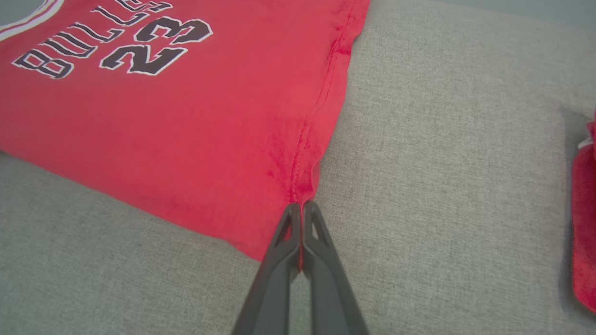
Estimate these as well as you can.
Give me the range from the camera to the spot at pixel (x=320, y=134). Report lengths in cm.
15.6 cm

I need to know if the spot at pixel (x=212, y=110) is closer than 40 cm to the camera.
yes

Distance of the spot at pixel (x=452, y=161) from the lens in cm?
15.9 cm

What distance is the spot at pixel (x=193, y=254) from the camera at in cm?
13.5 cm

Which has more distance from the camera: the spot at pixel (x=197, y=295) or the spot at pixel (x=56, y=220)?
the spot at pixel (x=56, y=220)

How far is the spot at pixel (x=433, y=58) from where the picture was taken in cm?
21.0 cm

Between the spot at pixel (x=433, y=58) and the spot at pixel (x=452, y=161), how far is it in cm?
10.3 cm

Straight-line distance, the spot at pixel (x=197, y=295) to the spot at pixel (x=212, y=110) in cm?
12.2 cm

